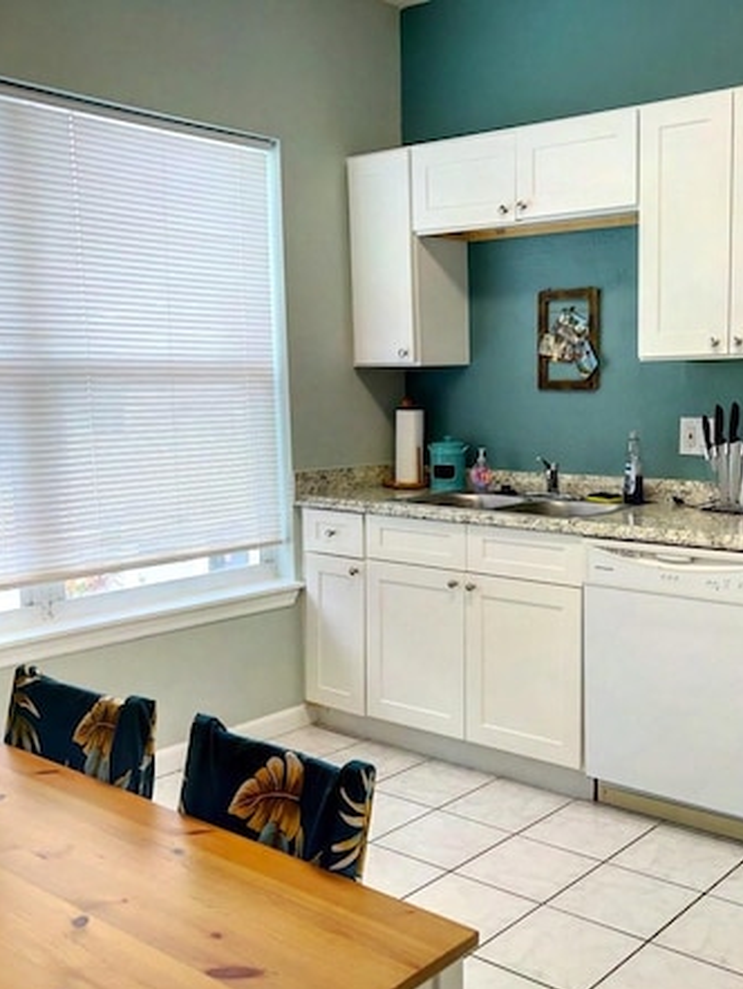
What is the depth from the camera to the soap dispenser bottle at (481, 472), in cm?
418.4
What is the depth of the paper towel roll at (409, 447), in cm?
431.2
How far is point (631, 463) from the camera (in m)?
3.725
